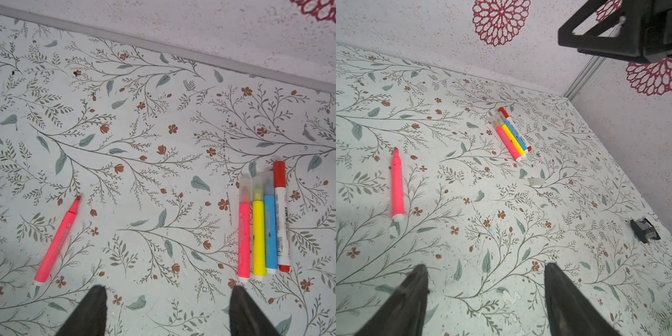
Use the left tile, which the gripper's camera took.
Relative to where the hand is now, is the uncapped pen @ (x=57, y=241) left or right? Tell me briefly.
Confirmed: left.
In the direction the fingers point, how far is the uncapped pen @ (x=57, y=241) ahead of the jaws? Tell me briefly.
7.4 in ahead.
